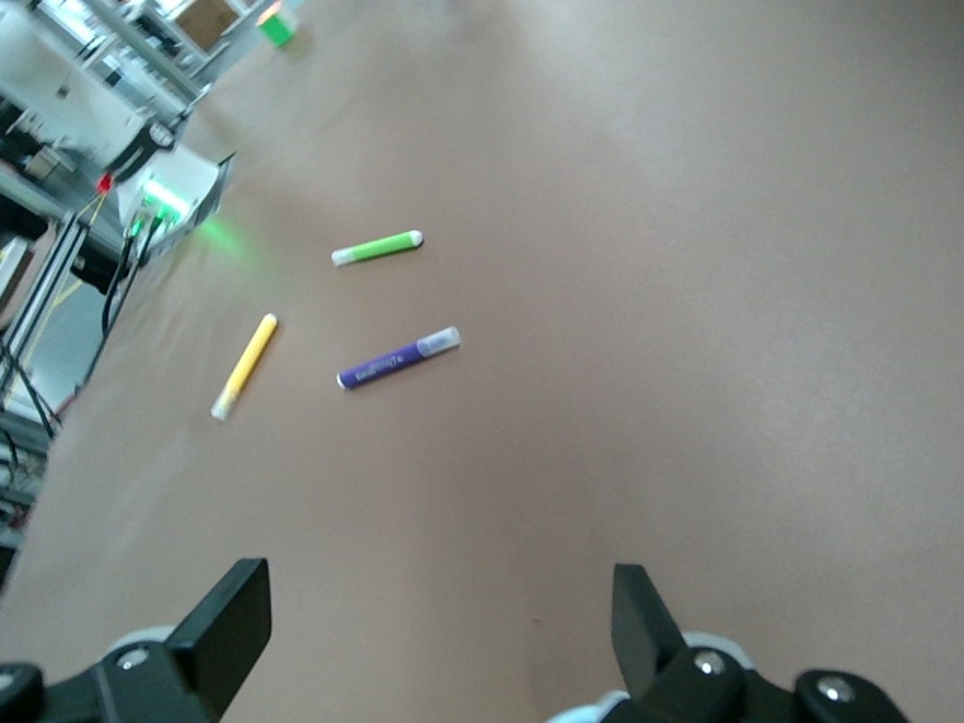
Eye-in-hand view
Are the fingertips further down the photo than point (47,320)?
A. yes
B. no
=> A. yes
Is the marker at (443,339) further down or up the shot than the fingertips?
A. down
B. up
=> B. up
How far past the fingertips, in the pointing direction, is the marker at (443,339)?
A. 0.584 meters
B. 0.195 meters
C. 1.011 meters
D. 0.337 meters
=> D. 0.337 meters
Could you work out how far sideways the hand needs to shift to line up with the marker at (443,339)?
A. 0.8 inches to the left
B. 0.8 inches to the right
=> A. 0.8 inches to the left
